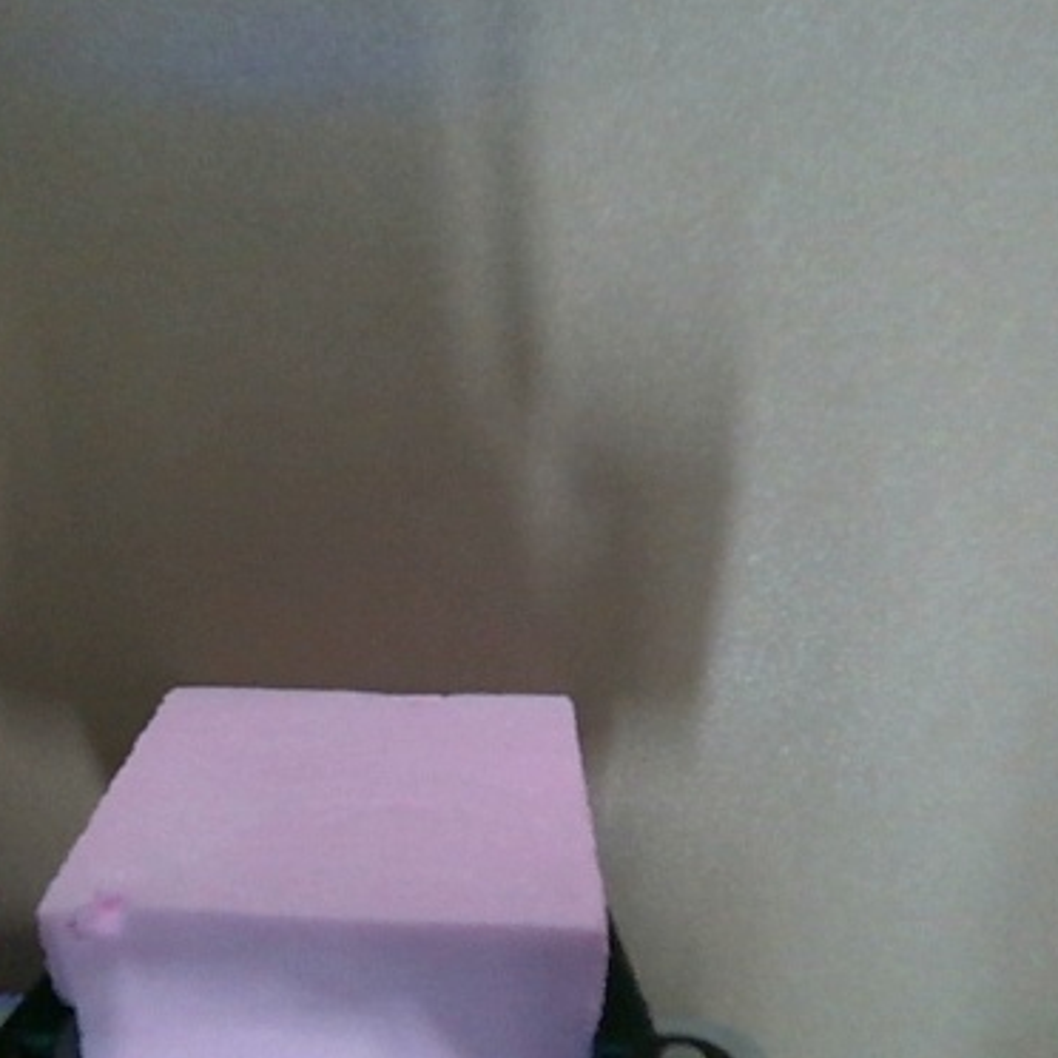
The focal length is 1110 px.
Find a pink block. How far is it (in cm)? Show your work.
Location: (322, 914)
Edges: (52, 965), (604, 965)
Apparent size = 604 - 52 = 552 px
Physical size ~ 5.9 cm
Depth = focal length * physical size / apparent size = 1110 * 5.9 / 552 = 11.9 cm
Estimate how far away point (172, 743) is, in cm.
15.2
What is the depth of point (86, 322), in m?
0.156
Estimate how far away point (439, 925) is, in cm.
11.3
